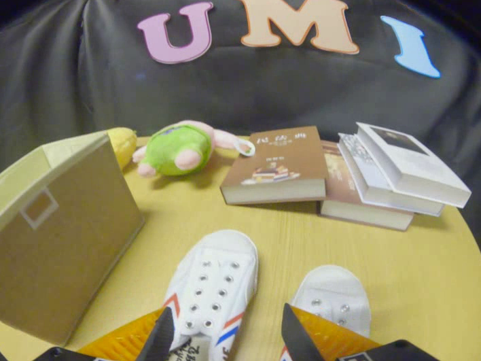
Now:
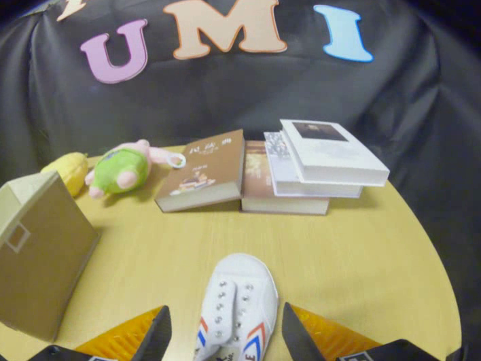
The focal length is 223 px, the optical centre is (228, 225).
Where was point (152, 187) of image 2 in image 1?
[212, 175]
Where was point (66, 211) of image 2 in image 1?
[109, 185]
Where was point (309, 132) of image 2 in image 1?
[389, 139]
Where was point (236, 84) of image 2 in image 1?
[307, 80]
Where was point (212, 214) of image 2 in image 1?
[286, 214]
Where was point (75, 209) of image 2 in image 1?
[122, 183]
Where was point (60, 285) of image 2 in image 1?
[85, 277]
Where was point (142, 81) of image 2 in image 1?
[202, 66]
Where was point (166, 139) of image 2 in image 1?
[226, 128]
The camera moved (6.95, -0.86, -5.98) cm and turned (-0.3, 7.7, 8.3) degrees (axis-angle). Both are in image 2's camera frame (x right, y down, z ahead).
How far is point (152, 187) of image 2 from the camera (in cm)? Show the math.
Same point in image 1: (212, 175)
Lens distortion: too large to triangulate
Depth by eye ≈ 48.6 cm
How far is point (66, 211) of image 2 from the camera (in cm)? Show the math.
Same point in image 1: (109, 185)
Lens distortion: too large to triangulate
Depth by eye ≈ 29.7 cm
